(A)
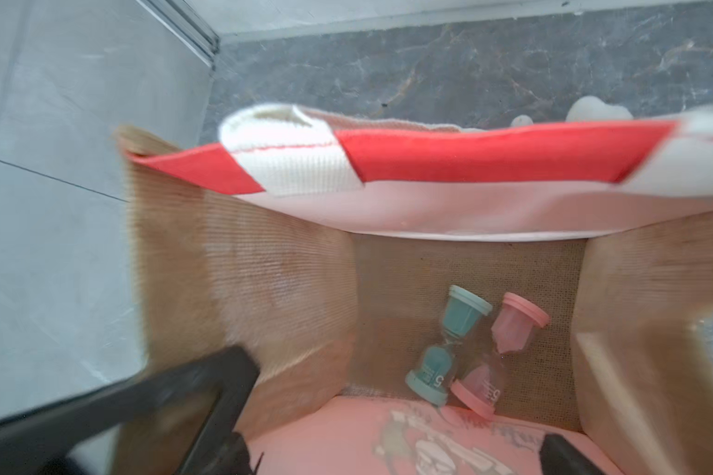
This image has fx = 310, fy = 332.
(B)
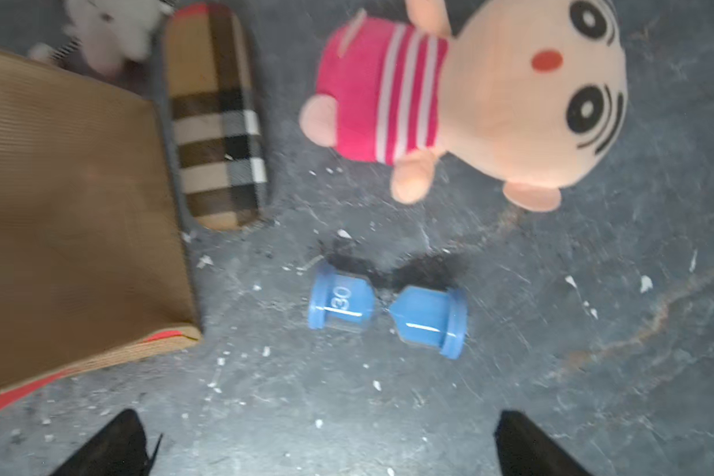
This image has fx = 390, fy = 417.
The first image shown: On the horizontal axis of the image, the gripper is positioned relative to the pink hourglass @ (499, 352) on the left.
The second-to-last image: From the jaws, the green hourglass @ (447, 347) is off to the right as seen in the photo.
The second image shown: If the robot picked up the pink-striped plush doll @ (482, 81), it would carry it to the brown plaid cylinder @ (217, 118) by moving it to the left in the frame.
